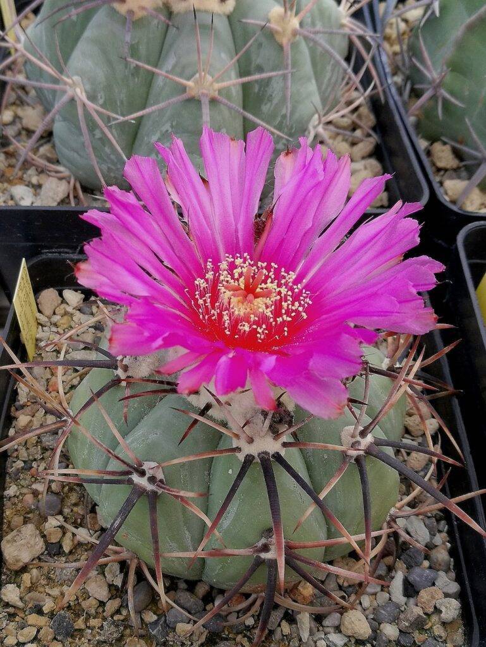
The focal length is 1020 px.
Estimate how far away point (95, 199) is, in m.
0.33
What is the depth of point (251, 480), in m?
0.20
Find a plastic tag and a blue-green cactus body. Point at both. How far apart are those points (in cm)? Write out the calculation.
Plastic tag: at (25, 310), depth ~ 27.7 cm
Blue-green cactus body: at (218, 479), depth ~ 20.2 cm
Difference in the image plane ~ 6.4 cm
Depth difference = 27.7 - 20.2 = 7.5 cm
Total distance = sqrt(difference in the image plane**2 + depth difference**2) = sqrt(6.4**2 + 7.5**2) = 9.9 cm
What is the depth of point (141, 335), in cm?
17.2
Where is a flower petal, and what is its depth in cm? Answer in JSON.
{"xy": [236, 184], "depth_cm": 20.6}
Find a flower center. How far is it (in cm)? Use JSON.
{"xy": [249, 303], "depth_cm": 20.5}
